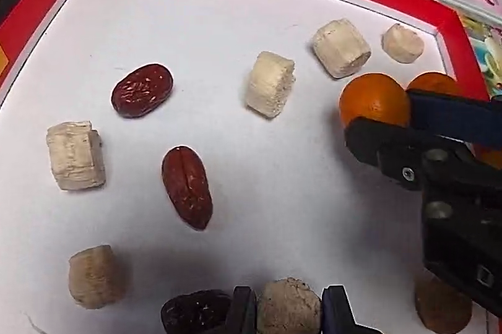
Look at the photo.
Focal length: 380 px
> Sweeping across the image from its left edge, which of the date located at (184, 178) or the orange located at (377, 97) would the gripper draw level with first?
the date
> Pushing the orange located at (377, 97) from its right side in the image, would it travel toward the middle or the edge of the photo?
the middle
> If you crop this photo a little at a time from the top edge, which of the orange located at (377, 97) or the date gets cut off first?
the orange
